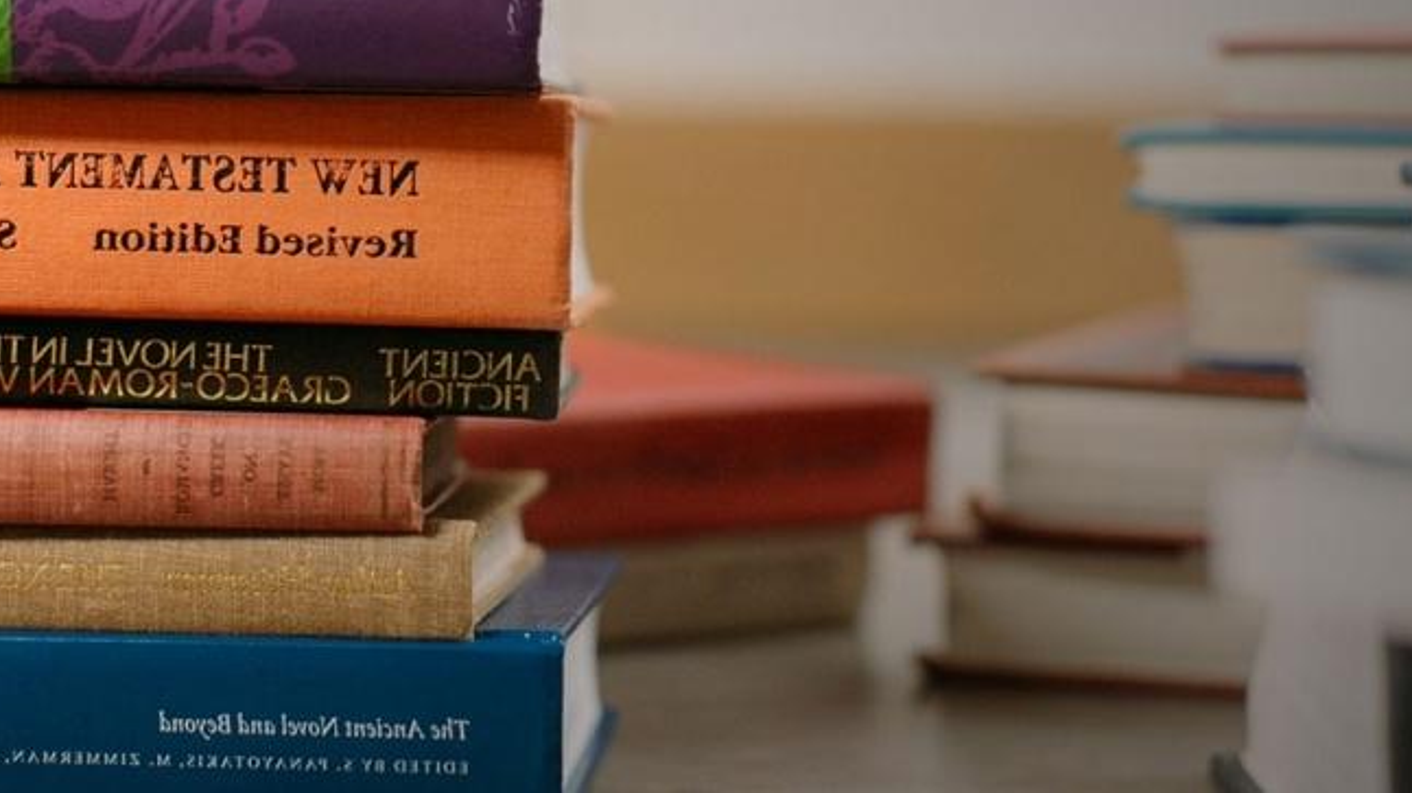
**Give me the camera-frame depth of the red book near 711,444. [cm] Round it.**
83 cm

